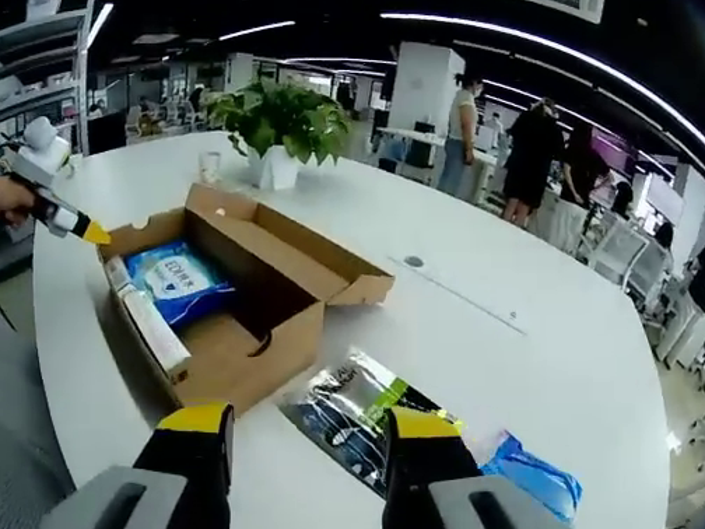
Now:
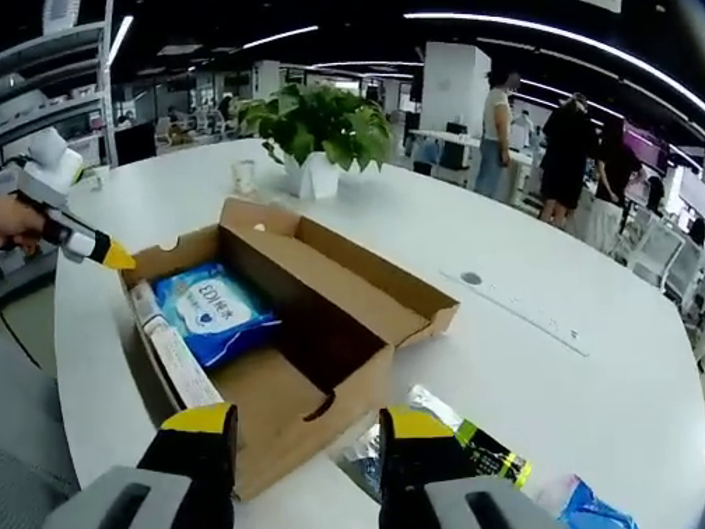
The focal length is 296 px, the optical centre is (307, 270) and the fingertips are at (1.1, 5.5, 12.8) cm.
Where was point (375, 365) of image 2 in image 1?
[309, 321]
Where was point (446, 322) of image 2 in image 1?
[382, 294]
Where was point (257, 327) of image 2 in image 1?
[213, 293]
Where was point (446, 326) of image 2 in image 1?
[383, 298]
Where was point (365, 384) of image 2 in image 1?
[302, 338]
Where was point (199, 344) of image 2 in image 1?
[164, 307]
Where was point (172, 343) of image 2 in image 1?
[143, 305]
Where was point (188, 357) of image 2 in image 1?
[155, 312]
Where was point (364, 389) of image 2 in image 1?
[301, 343]
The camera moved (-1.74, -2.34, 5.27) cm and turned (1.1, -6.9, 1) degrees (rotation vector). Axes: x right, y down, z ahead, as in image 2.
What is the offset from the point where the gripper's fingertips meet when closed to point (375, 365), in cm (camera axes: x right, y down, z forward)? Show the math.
Same point in image 1: (309, 321)
Lens distortion: too large to triangulate
Estimated depth ≈ 20.5 cm
Right of the camera ≈ 5.0 cm
Down from the camera ≈ 7.0 cm
Offset = (right, down, depth) - fingertips = (5.0, 7.0, 20.5) - (1.1, 5.5, 12.8) = (3.9, 1.5, 7.7) cm
Between the fingers? no
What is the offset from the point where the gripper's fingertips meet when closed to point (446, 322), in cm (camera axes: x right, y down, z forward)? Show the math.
Same point in image 1: (382, 294)
Lens distortion: too large to triangulate
Estimated depth ≈ 32.0 cm
Right of the camera ≈ 16.5 cm
Down from the camera ≈ 6.2 cm
Offset = (right, down, depth) - fingertips = (16.5, 6.2, 32.0) - (1.1, 5.5, 12.8) = (15.4, 0.7, 19.2) cm
Between the fingers? no
